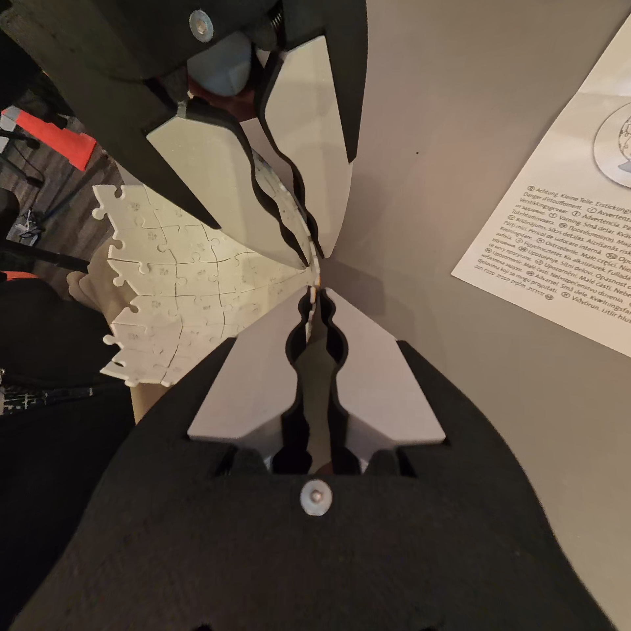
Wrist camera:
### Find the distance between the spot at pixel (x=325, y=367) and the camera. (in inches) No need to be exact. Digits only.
7

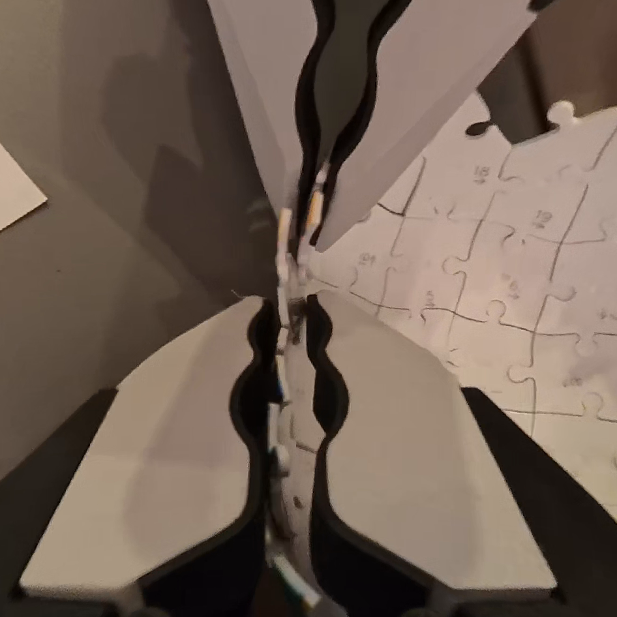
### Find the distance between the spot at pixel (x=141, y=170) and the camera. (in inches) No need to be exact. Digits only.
5

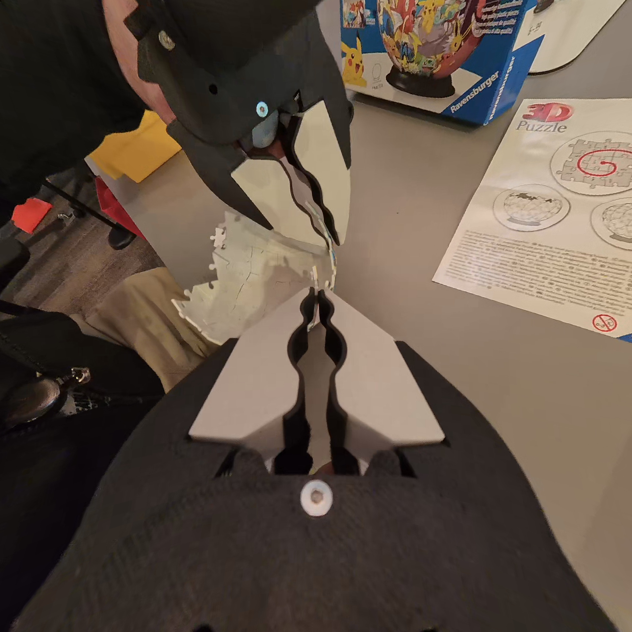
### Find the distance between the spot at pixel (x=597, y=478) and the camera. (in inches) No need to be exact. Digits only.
6

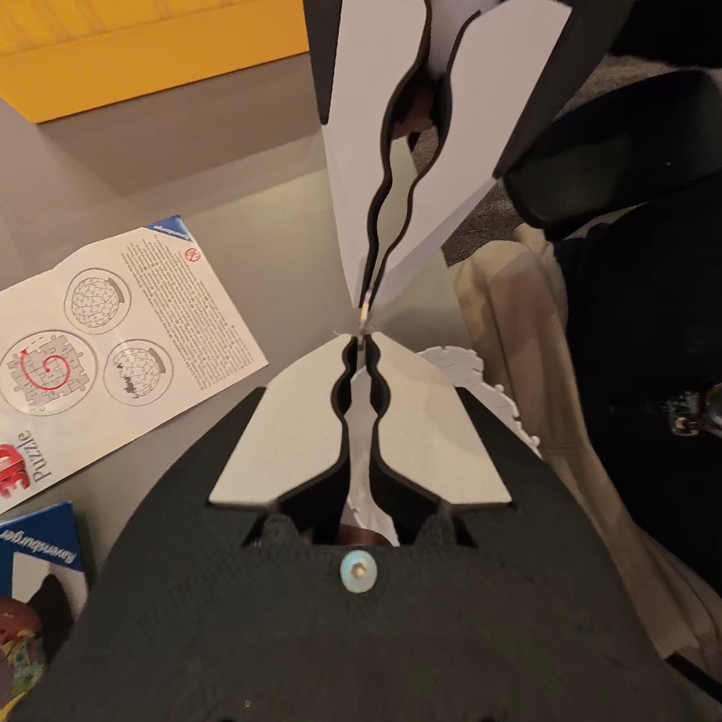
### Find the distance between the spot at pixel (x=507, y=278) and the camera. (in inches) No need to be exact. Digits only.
12

